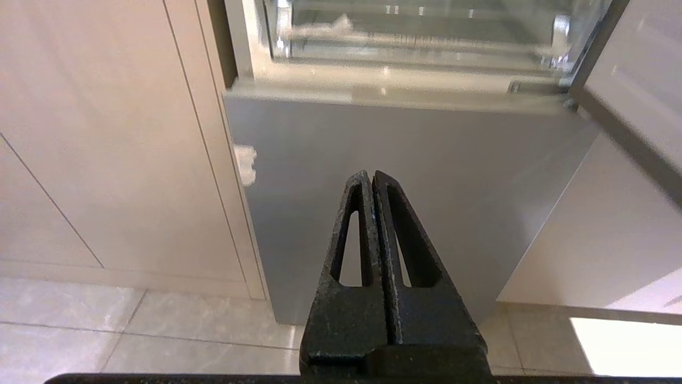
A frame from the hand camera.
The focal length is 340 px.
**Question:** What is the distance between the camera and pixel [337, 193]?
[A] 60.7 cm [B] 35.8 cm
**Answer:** A

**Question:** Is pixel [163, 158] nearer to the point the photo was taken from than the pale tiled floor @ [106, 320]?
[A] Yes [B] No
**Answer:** A

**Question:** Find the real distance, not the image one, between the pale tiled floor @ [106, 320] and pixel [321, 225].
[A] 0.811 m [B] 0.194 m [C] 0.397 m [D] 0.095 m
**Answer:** A

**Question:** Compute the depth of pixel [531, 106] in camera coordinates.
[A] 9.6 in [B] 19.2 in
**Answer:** B

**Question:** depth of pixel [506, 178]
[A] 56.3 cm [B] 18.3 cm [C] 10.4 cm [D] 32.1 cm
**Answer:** A

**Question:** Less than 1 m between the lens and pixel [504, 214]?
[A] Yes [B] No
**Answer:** A

